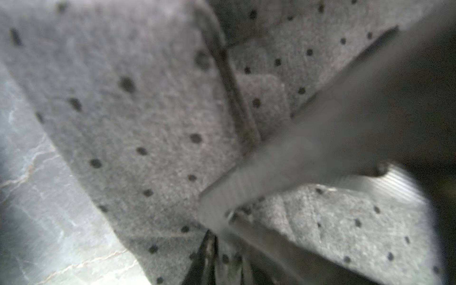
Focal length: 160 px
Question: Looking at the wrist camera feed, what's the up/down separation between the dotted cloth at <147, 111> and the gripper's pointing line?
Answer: 72 millimeters up

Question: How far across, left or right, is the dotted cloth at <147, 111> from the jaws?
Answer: 27 millimeters left

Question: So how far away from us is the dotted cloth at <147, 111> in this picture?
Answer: 55 millimeters

